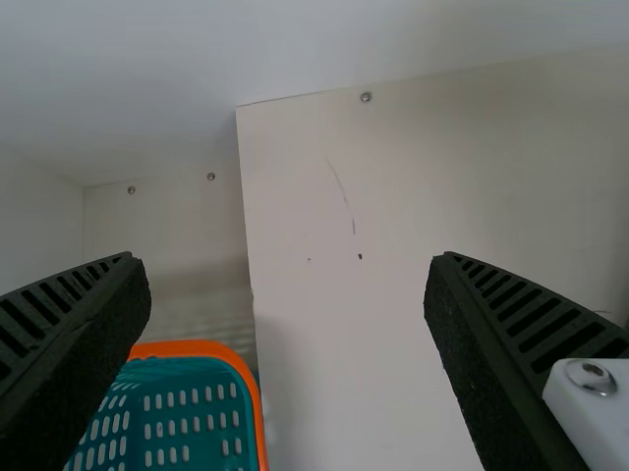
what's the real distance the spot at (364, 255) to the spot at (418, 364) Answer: About 12.9 centimeters.
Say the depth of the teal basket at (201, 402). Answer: About 44.4 centimeters.
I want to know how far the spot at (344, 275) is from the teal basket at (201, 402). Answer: About 22.4 centimeters.
